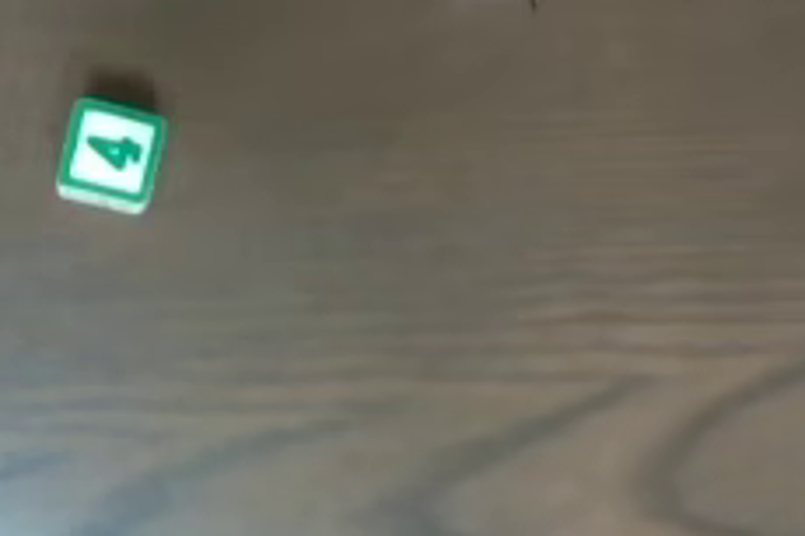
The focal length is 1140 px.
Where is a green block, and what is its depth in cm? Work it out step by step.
Location: (110, 152)
Edge pixels: (99, 203), (124, 105)
Span in pixels = √((124 − 99)² + (203 − 105)²) = 101 px
Physical span ≈ 3.2 cm
Depth = focal length × physical span / span in pixels = 1140 × 3.2 / 101 = 36.1 cm
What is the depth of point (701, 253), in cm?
43.4
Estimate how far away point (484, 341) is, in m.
0.42
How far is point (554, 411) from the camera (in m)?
0.42
